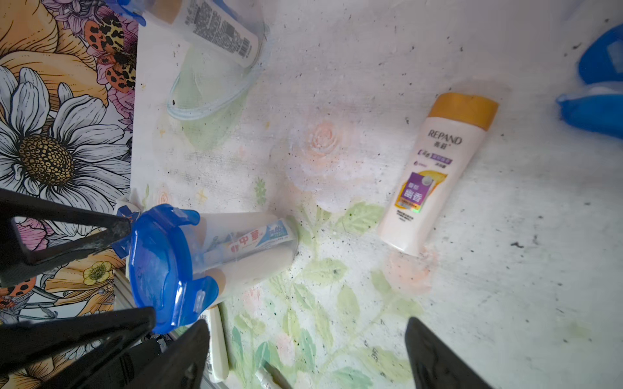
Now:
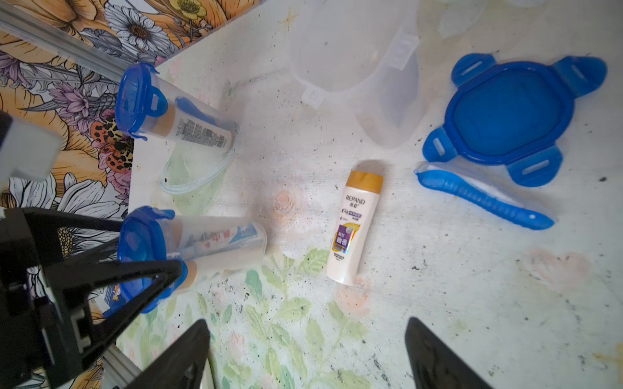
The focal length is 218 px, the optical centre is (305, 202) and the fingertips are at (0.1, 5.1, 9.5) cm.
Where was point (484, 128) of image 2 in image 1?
out of view
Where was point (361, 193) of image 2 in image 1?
[459, 127]
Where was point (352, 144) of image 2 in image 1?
[445, 54]
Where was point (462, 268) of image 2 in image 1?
[603, 255]
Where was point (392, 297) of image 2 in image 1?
[469, 278]
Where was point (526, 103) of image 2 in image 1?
out of view
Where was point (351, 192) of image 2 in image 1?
[440, 125]
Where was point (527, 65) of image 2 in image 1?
out of view
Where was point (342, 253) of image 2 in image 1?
[410, 212]
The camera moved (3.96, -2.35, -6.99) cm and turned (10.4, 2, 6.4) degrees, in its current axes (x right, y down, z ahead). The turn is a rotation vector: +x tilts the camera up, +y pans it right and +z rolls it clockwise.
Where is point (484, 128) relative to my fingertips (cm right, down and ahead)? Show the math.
Same point in image 1: out of view, so can't triangulate
Depth by eye ≈ 20.3 cm
Right of the camera ≈ 16.7 cm
Down from the camera ≈ -6.5 cm
Offset = (right, down, depth) − fingertips = (16.7, -6.5, 20.3) − (0.1, 5.1, 9.5) = (16.6, -11.6, 10.8) cm
Between the fingers? no
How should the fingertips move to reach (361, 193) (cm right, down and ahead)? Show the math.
Same point in image 1: (459, 127)
Lens distortion: small
Corrected for the turn = (459, 127) rotated by (-10.4, -2, -6.4) degrees = (434, 155)
Shift in x = 434 − 361 = 73 px
Pixels from centre = 434 − 305 = 129 px
Depth = (focal length × move right − pixels from centre × move ahead) ÷ shift = (218 × 3.96 − 129 × (-6.99)) ÷ 73 = (863.28 − (-901.71)) ÷ 73 = 1764.99 ÷ 73 = 24.2 cm
Right of the camera = (x − centre x) × depth ÷ focal length = (361 − 305) × 24.2 ÷ 218 = 6.2 cm
Down from the camera = (y − centre y) × depth ÷ focal length = (193 − 202) × 24.2 ÷ 218 = -1.0 cm
Offset = (right, down, depth) − fingertips = (6.2, -1.0, 24.2) − (0.1, 5.1, 9.5) = (6.1, -6.1, 14.7) cm
Between the fingers? no
